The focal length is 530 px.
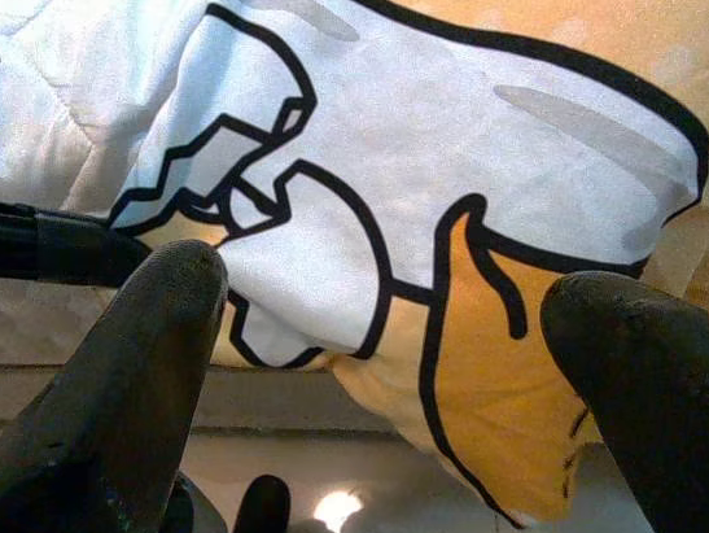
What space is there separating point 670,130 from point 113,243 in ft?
0.78

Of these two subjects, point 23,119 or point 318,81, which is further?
point 23,119

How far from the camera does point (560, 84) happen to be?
0.16m

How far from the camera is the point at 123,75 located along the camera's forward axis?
260 millimetres

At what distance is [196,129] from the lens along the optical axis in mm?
232

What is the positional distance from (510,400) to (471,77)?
0.12m

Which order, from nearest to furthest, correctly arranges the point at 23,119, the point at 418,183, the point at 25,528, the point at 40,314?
the point at 25,528 → the point at 418,183 → the point at 23,119 → the point at 40,314

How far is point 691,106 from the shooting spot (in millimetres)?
152

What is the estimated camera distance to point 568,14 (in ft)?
0.53

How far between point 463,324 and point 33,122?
0.820 ft

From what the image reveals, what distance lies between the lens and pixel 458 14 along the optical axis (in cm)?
18.0

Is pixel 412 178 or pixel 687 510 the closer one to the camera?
pixel 687 510

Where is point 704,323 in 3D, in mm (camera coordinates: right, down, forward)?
(49, 8, 74)

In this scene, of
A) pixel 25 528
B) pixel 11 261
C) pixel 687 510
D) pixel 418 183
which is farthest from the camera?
pixel 11 261

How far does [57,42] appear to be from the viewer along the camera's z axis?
0.27 meters

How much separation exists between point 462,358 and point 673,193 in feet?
0.29

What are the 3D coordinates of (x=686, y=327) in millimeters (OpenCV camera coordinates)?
(46, 8, 73)

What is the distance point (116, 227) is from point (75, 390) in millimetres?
224

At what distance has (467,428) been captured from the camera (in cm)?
20.4

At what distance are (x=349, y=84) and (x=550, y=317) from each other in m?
0.13

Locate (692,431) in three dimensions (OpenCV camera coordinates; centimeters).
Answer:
(4.4, 2.1, 6.9)

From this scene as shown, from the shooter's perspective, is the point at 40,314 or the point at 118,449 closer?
the point at 118,449

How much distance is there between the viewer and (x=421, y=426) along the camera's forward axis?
214mm
